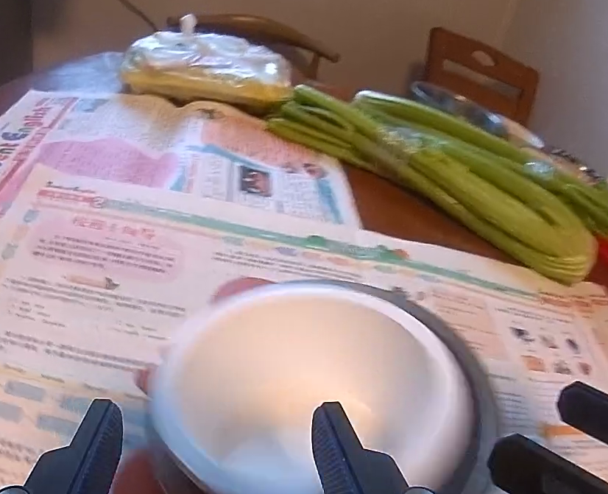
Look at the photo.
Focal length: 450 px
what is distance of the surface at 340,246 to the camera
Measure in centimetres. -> Approx. 37.0 cm
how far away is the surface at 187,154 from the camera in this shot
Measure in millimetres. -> Approx. 410 mm
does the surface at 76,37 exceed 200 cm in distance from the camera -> No
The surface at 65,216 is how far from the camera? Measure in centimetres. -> Approx. 29.8 cm
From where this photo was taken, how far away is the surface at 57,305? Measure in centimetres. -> Approx. 23.8 cm
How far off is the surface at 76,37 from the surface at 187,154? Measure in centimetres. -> Approx. 107.6 cm
